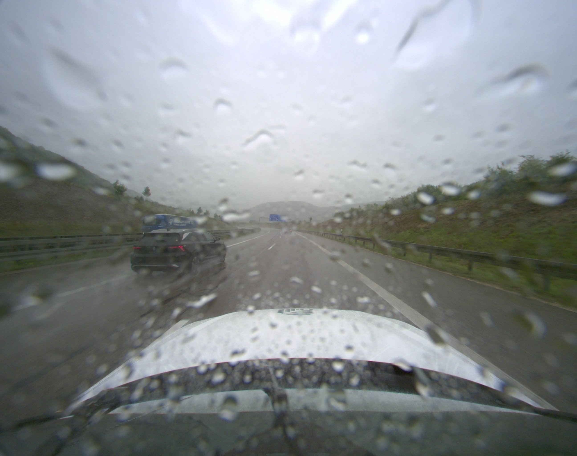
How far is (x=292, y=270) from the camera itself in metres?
7.46

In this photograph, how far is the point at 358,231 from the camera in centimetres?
3115

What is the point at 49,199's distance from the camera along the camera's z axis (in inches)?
1553

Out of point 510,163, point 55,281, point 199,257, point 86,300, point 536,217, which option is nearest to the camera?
point 55,281

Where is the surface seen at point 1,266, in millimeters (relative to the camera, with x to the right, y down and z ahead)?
(-10567, 1420, 7844)

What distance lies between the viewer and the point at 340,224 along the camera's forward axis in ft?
160

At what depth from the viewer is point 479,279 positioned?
596 centimetres

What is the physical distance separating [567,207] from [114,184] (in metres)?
87.5

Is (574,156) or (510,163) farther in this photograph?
(510,163)

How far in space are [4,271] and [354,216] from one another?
1806 inches

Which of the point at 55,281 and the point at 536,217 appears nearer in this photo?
the point at 55,281

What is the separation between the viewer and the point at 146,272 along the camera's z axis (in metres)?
4.74

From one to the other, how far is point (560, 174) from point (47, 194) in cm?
6744

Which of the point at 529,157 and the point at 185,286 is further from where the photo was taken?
the point at 529,157

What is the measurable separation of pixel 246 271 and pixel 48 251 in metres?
8.83

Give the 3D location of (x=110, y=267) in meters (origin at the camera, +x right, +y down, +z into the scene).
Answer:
(-4.22, 0.93, 5.01)

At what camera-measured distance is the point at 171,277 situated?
5.62m

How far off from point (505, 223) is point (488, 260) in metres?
6.75

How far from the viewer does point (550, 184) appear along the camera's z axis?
1168 centimetres

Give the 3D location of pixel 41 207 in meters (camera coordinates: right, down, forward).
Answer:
(-40.90, -3.10, 35.22)

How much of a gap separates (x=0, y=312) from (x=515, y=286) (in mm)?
10830

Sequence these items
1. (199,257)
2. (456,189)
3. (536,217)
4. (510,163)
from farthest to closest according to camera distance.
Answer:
1. (456,189)
2. (510,163)
3. (536,217)
4. (199,257)

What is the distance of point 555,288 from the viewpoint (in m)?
5.39
